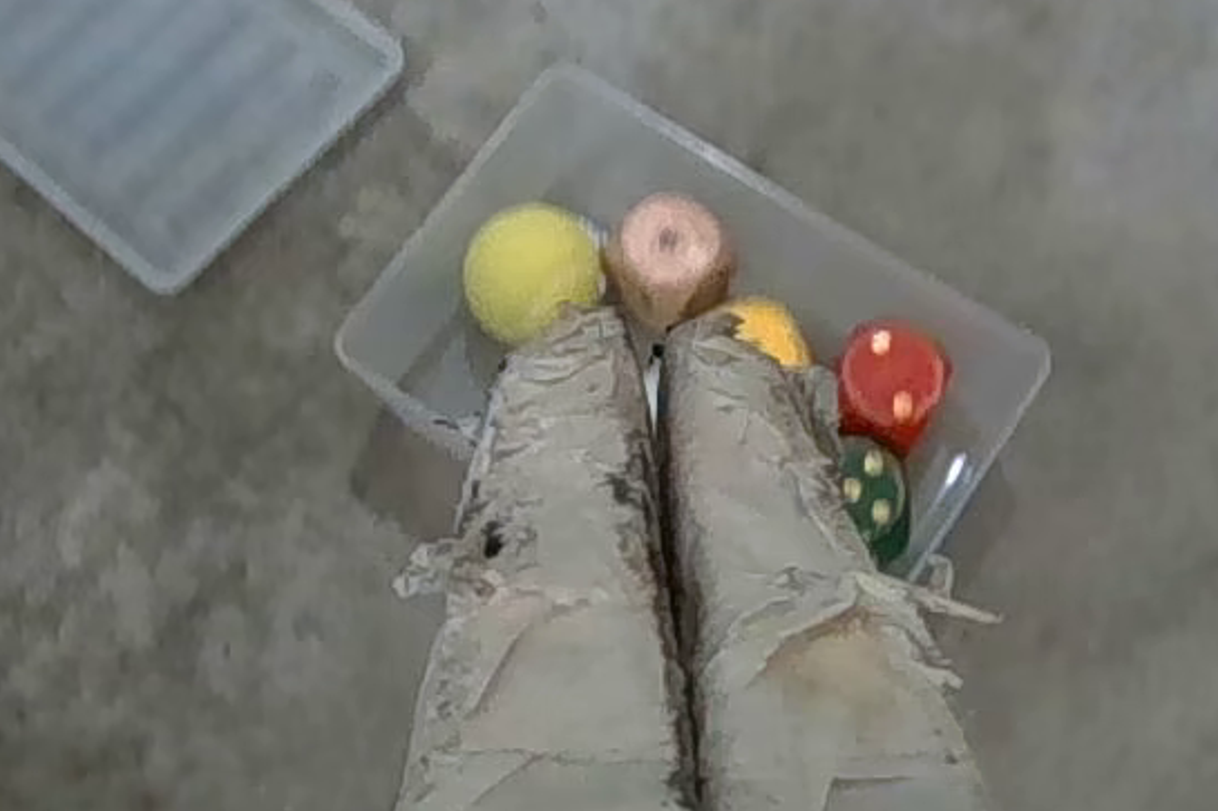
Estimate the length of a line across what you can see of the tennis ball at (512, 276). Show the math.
Real size ≈ 6.5 cm
Endpoints: (467, 301), (593, 233)
Size in pixels = √((593 - 467)² + (301 - 233)²) = 143 px
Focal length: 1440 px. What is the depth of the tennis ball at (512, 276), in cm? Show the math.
Distance from the camera = focal length · real size / size in pixels = 1440 · 6.5 / 143 = 65.5 cm
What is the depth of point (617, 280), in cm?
66.0
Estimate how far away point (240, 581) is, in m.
0.670
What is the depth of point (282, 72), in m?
0.751
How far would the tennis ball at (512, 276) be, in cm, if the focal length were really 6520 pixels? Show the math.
Distance from the camera = focal length · real size / size in pixels = 6520 · 6.5 / 143 = 296.4 cm
